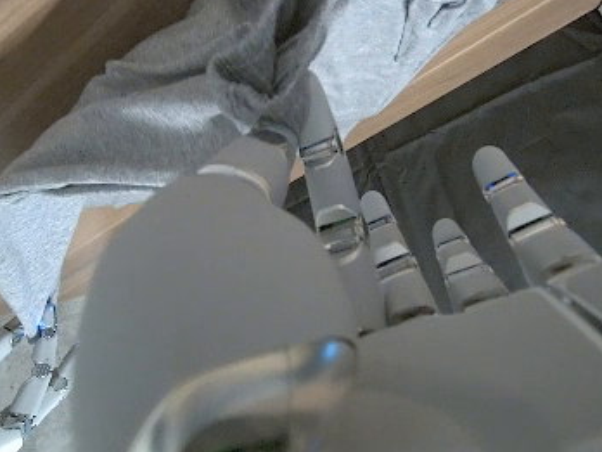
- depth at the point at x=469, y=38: 545 mm
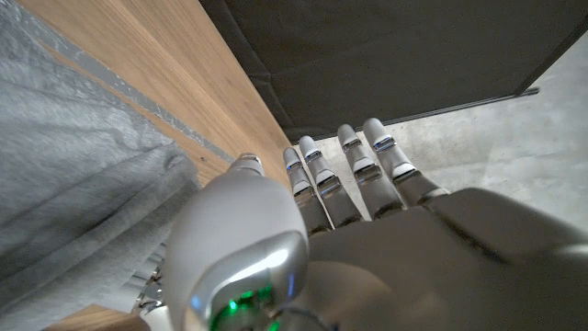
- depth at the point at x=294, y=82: 608 mm
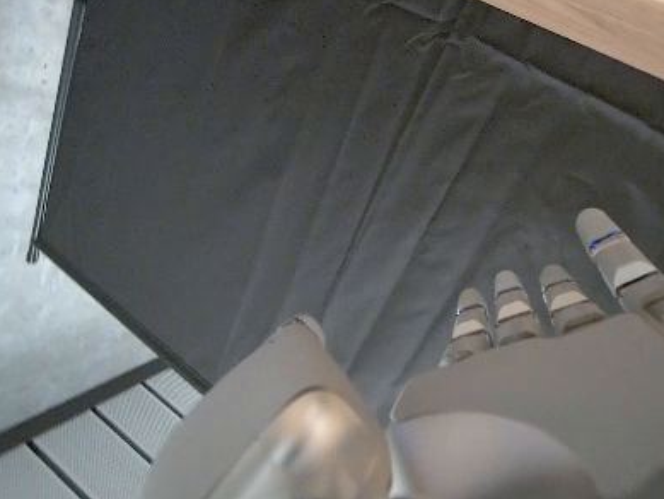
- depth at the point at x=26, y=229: 1229 mm
